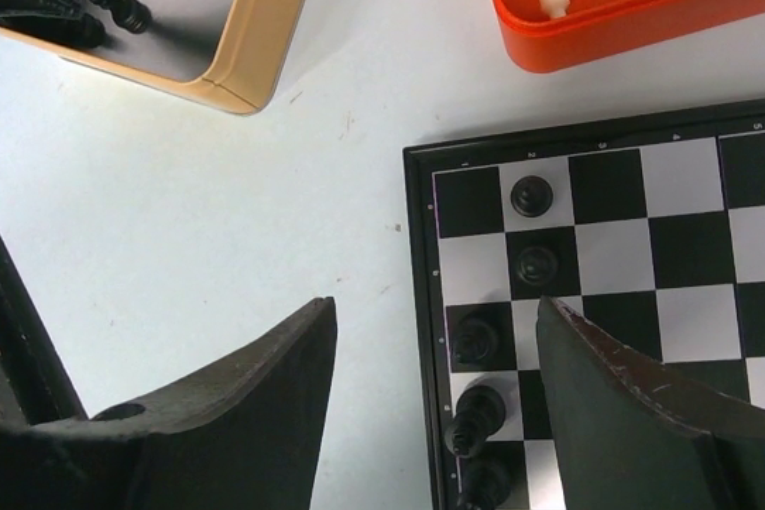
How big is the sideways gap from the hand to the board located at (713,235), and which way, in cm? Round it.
13 centimeters right
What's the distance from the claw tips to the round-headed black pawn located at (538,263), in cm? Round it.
14 centimeters
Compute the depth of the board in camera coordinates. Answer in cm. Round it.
26 centimeters
